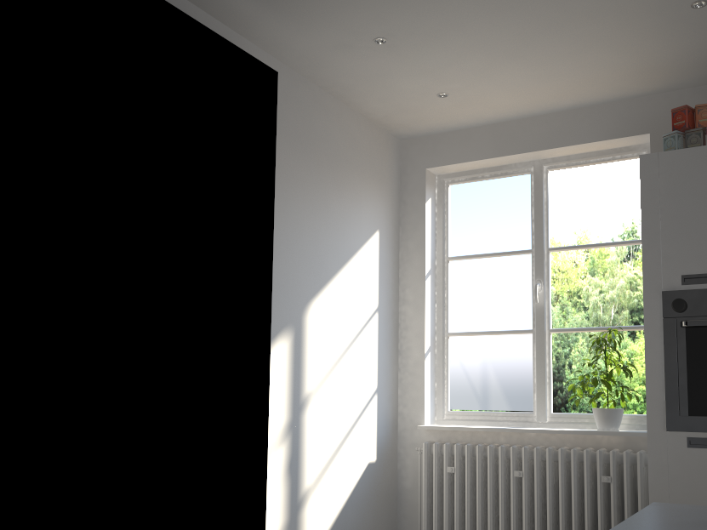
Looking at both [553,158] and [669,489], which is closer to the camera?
[669,489]

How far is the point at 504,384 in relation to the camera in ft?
14.2

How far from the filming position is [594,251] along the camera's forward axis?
12.0m

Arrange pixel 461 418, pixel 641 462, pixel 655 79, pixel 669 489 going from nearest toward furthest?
pixel 669 489 < pixel 641 462 < pixel 655 79 < pixel 461 418

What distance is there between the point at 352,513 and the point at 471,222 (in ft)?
6.10

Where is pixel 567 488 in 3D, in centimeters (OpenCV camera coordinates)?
(110, 115, 378)

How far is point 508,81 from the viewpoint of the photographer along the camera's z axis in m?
3.85

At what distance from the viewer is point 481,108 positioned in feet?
13.8

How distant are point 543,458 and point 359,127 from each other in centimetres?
206

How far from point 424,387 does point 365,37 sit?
200 cm

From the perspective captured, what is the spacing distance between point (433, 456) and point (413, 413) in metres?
0.34

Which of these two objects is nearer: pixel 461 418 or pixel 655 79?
pixel 655 79

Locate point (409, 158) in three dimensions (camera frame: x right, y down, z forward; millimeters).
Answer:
(345, -649, 4672)

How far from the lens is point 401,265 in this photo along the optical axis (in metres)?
4.58

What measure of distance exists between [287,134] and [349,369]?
1.26 m

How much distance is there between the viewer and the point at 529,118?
4.31m

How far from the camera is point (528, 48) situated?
350 cm

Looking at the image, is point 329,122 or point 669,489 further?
point 329,122

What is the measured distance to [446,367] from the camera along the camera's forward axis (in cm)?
450

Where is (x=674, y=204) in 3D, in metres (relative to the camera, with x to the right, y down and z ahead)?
(1.42, -0.27, 3.34)

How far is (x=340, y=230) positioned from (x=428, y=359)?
99 cm

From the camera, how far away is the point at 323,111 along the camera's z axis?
398 cm

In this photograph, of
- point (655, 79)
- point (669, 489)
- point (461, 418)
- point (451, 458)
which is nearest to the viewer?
point (669, 489)
